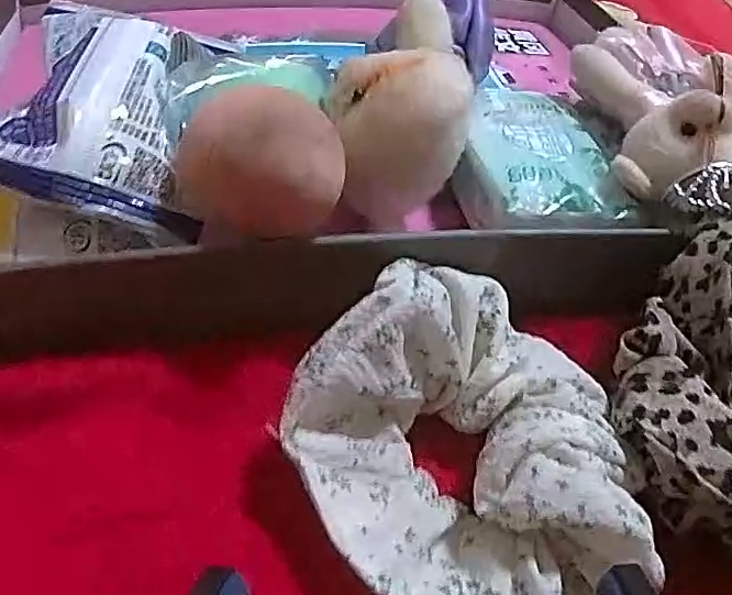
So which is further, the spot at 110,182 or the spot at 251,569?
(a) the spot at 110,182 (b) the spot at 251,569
(a)
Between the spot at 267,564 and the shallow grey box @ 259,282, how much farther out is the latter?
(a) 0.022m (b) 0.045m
(a)
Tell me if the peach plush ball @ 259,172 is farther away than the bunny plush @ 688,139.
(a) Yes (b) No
(b)
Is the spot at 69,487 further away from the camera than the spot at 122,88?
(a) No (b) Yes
(a)
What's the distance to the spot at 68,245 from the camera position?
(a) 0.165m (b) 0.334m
(a)
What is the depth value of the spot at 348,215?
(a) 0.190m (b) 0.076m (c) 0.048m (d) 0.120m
(a)
